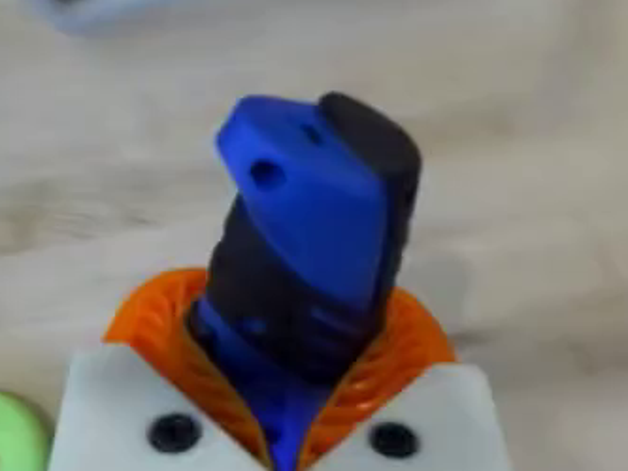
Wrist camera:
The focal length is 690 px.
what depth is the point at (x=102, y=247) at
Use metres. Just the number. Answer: 0.432
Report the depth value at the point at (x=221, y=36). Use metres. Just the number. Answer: 0.467
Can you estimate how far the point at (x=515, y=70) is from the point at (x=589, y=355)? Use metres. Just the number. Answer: 0.184
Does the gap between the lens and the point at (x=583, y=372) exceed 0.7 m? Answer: No
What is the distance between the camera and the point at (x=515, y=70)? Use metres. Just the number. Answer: 0.455
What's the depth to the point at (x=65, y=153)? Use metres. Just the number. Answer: 0.449
